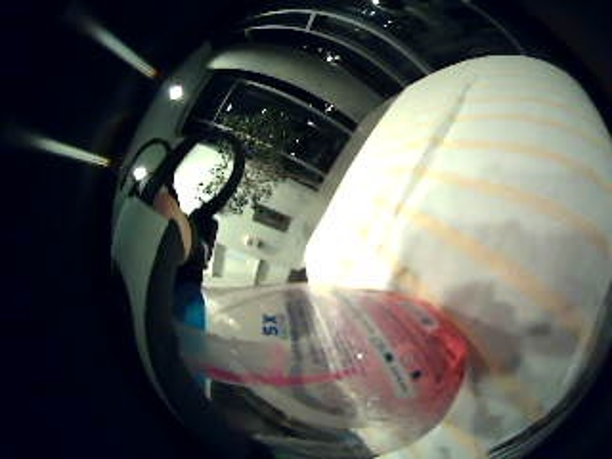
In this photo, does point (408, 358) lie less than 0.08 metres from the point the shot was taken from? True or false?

True.

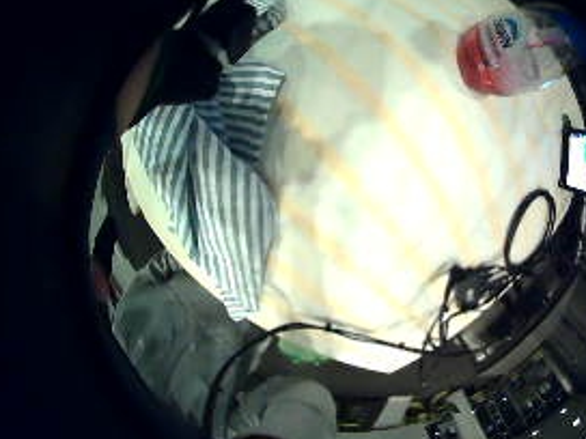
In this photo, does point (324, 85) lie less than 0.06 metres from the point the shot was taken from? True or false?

False.

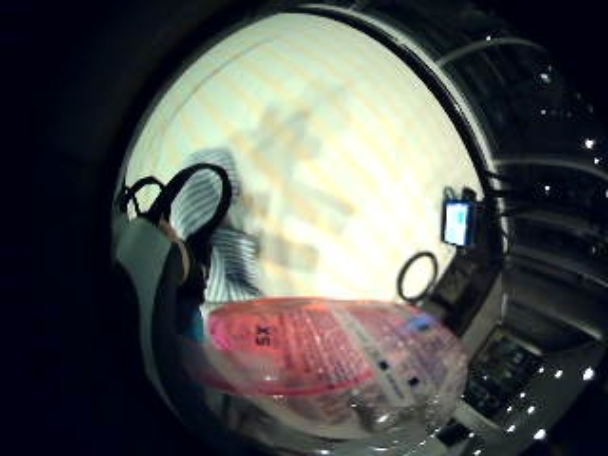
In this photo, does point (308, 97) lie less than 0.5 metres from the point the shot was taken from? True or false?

True.

